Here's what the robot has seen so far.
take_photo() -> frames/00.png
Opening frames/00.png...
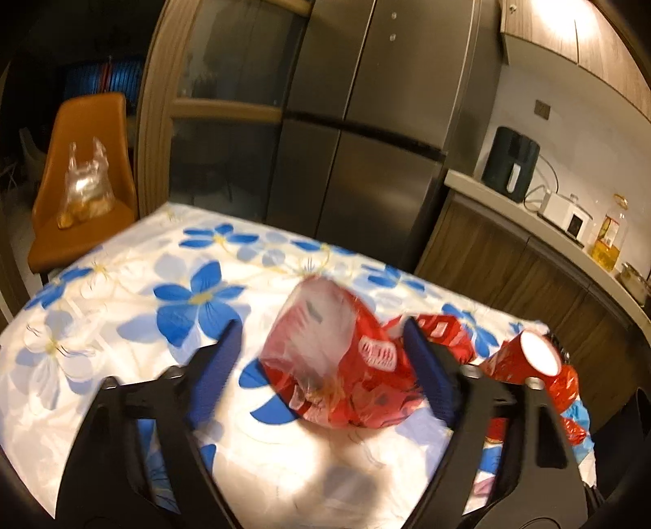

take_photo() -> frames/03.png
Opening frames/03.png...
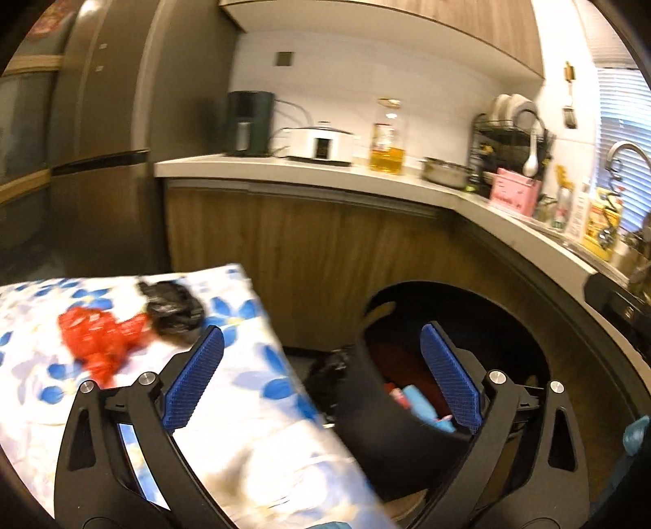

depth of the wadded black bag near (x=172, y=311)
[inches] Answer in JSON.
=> {"value_in": 9.3}
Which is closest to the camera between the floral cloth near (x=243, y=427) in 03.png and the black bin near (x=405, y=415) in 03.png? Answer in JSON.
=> {"value": "black bin"}
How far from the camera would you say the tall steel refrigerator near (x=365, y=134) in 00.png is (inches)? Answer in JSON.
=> {"value_in": 28.5}
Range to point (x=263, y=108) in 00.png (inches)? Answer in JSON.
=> {"value_in": 36.1}
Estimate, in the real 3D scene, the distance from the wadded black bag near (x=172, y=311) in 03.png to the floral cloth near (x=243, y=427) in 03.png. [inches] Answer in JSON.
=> {"value_in": 5.8}
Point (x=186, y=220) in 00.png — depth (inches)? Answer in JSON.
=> {"value_in": 13.3}
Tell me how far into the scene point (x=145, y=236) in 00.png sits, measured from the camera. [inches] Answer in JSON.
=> {"value_in": 10.8}
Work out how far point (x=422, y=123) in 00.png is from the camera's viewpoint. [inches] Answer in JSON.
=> {"value_in": 23.3}
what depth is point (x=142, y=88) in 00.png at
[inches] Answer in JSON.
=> {"value_in": 20.8}
